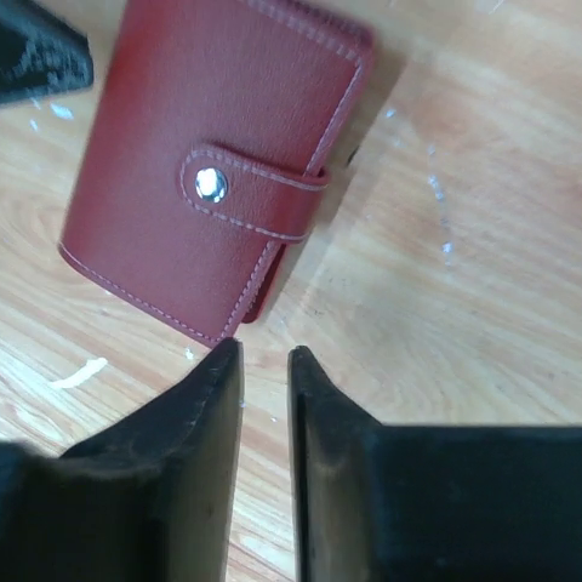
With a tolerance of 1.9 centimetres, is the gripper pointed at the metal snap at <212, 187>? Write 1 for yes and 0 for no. 0
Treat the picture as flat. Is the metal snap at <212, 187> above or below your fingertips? In the picture, the metal snap at <212, 187> is above the fingertips.
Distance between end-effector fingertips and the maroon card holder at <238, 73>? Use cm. The fingertips are 7.8 centimetres from the maroon card holder at <238, 73>.
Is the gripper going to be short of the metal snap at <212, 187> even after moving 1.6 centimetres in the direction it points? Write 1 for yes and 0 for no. 1
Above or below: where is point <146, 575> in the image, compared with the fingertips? In the image, point <146, 575> is below the fingertips.
